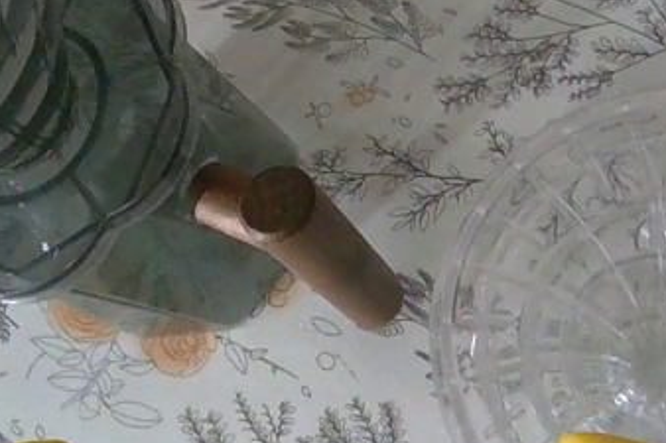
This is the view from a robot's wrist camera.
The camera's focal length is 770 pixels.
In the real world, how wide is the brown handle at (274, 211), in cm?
1.8 centimeters
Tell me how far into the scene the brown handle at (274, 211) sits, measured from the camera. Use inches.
6.8 inches
